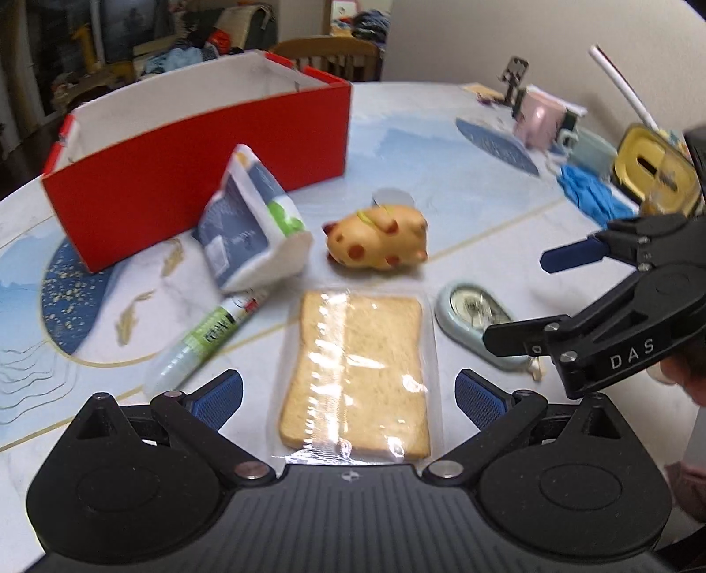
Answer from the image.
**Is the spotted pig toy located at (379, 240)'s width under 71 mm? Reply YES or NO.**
YES

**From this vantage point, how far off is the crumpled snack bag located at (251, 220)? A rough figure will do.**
Around 217 mm.

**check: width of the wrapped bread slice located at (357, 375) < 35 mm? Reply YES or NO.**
NO

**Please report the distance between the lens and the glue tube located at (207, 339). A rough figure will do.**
Around 195 mm.

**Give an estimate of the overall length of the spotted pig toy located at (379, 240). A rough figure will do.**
Roughly 73 mm.

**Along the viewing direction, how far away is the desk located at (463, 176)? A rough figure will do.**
About 376 mm.

